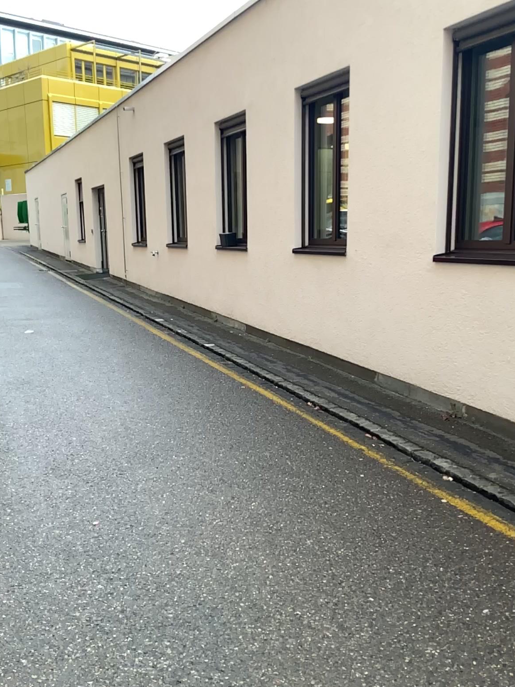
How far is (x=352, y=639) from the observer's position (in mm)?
2629

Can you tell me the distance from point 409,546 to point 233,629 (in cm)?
113

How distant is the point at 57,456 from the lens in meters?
4.50

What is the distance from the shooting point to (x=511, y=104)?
4.68 metres

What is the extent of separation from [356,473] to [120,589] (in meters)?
1.94

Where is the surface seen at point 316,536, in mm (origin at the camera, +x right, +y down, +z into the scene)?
(293, 964, 3510)

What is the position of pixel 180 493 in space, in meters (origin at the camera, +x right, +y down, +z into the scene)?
(-0.44, 0.85, 4.00)

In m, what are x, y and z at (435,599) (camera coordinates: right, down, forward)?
(0.75, 1.07, 2.93)

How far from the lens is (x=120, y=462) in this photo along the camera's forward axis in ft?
14.6

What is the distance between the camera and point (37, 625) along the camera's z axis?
266 centimetres

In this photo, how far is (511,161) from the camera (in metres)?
4.68

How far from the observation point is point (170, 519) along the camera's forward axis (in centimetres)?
364

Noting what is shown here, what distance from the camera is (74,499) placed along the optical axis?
384 cm

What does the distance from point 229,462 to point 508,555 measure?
6.05 ft

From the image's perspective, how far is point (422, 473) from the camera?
446cm
